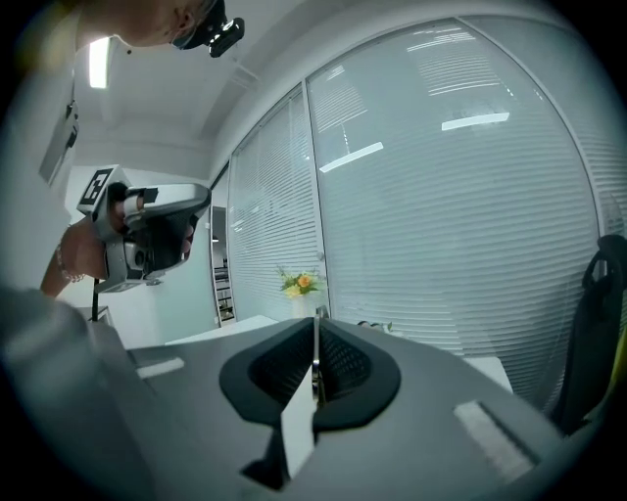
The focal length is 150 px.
point 431,175 distance from viewpoint - 368mm
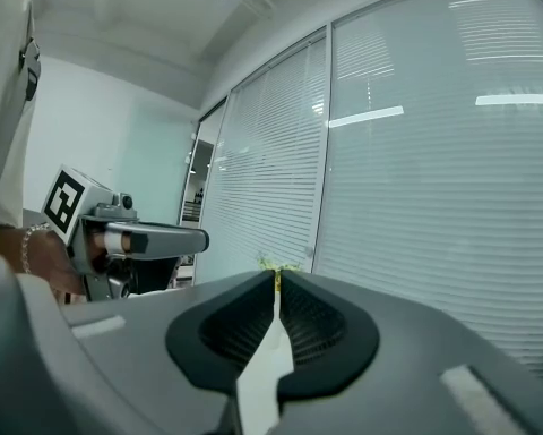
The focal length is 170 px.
point 233,70 distance from viewpoint - 1374mm
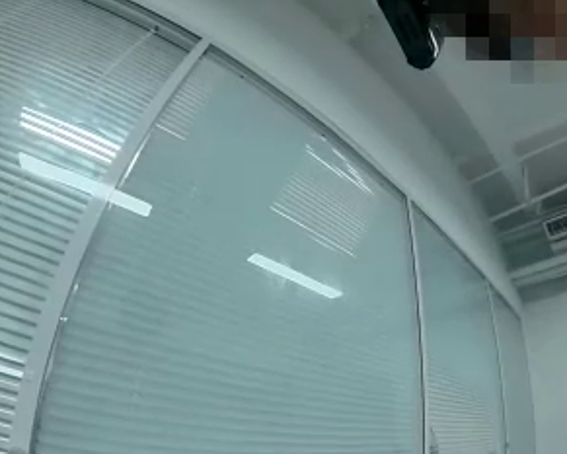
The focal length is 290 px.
point 135,269 distance from viewpoint - 542mm
